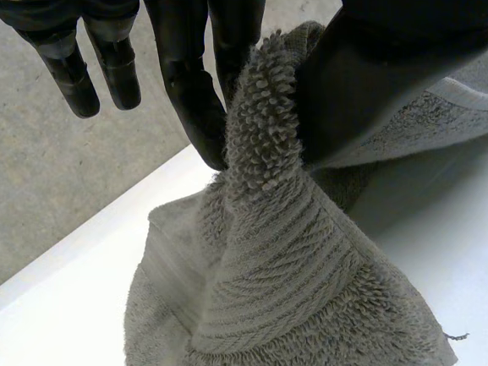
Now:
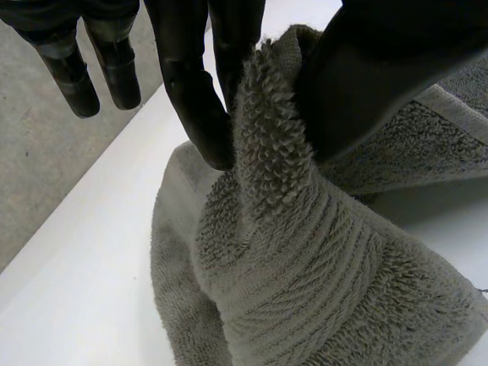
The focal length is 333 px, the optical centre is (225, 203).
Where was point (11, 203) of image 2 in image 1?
[55, 203]
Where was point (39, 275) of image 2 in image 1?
[58, 273]
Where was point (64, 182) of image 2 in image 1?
[106, 194]
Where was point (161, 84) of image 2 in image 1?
hidden
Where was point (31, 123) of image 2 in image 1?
[92, 137]
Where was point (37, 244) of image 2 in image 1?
[66, 246]
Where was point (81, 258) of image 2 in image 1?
[99, 266]
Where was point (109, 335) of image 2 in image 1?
[100, 344]
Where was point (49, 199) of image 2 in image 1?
[88, 207]
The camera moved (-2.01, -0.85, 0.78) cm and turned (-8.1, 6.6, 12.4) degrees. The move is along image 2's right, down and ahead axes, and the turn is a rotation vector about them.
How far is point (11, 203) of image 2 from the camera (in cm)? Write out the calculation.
Same point in image 1: (55, 203)
Lens distortion: small
Corrected for the turn = (55, 203) rotated by (8.1, -6.6, -12.4) degrees = (2, 198)
Disparity in x = 2 - 11 = -9 px, too small to triangulate
Depth by eye ≈ 59.3 cm
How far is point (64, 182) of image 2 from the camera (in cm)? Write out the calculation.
Same point in image 1: (106, 194)
Lens distortion: small
Corrected for the turn = (106, 194) rotated by (8.1, -6.6, -12.4) degrees = (55, 177)
Disparity in x = 55 - 64 = -9 px, too small to triangulate
Depth by eye ≈ 63.8 cm
